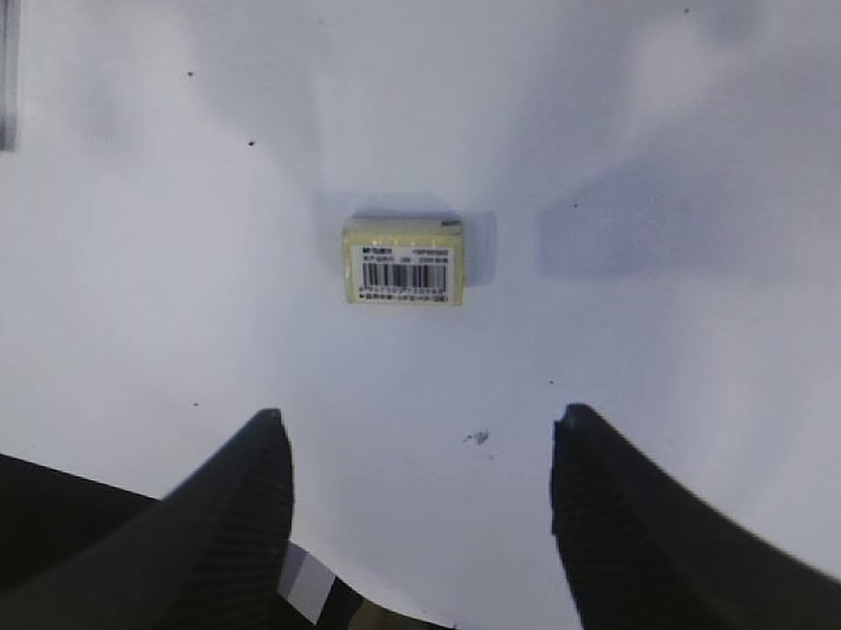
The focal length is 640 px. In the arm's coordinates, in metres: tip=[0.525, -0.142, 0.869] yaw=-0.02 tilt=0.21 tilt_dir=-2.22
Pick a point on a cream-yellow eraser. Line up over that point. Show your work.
Cream-yellow eraser: pixel (401, 261)
Going straight down, the gripper lands at: (440, 263)
Offset right in the image ≈ -0.011 m
Offset up in the image ≈ -0.001 m
Image right, in the arm's axes = (cos(yaw), sin(yaw)) = (cos(-0.02), sin(-0.02)) = (1.000, -0.020)
Image up, in the arm's axes = (-sin(yaw), cos(yaw)) = (0.020, 1.000)
Move = offset right × image right + offset up × image up = -0.011 × (1.000, -0.020) + (-0.001) × (0.020, 1.000) = (-0.011, -0.001) m
Goal = tip + move = (0.525, -0.142) + (-0.011, -0.001) = (0.514, -0.143) m
Distance to move = √((-0.011)² + (-0.001)²) = 0.011 m
Lined up before moving (within 0.02 m)? 0.011 < 0.02, so yes
